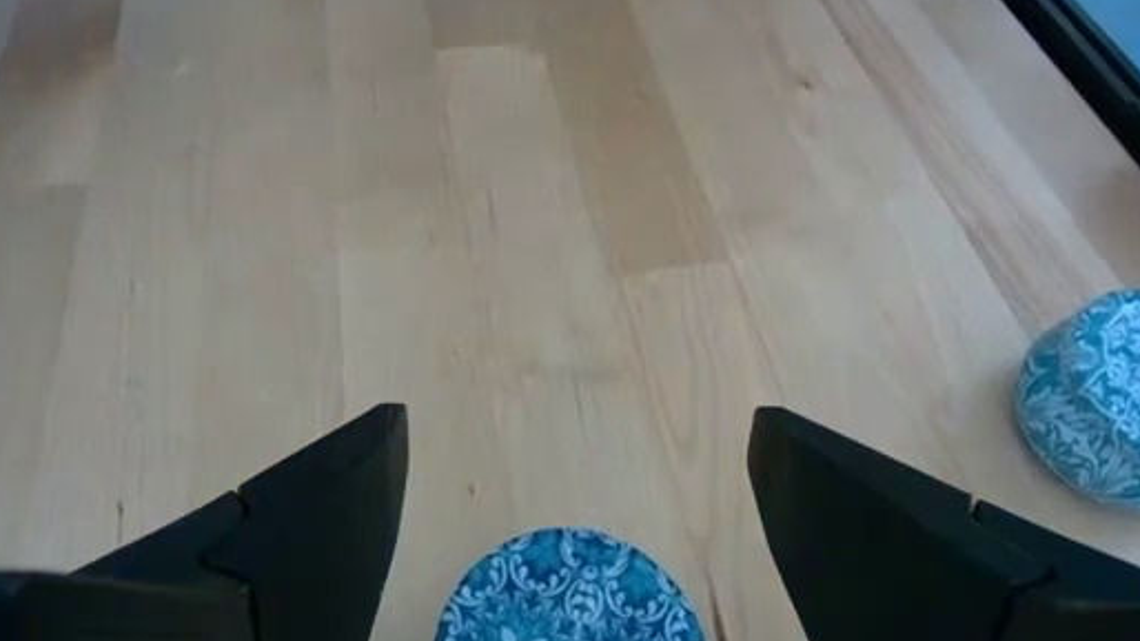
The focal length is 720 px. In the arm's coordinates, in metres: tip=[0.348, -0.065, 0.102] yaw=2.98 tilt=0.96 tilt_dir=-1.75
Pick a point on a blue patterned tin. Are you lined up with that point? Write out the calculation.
Blue patterned tin: at (568, 619)
Going straight down, the gripper lands at: (545, 568)
Offset right in the image ~ 0.005 m
Offset up in the image ~ -0.011 m
Image right, in the arm's axes = (cos(yaw), sin(yaw)) = (cos(2.98), sin(2.98)) = (-0.987, 0.161)
Image up, in the arm's axes = (-sin(yaw), cos(yaw)) = (-0.161, -0.987)
Move = offset right * image right + offset up * image up = 0.005 * (-0.987, 0.161) + (-0.011) * (-0.161, -0.987) = (-0.003, 0.012) m
Target = tip + move = (0.348, -0.065) + (-0.003, 0.012) = (0.345, -0.053) m
Length of the move = sqrt((-0.003)**2 + 0.012**2) = 0.012 m
Lined up (within 0.02 m)? 0.012 < 0.02, so yes
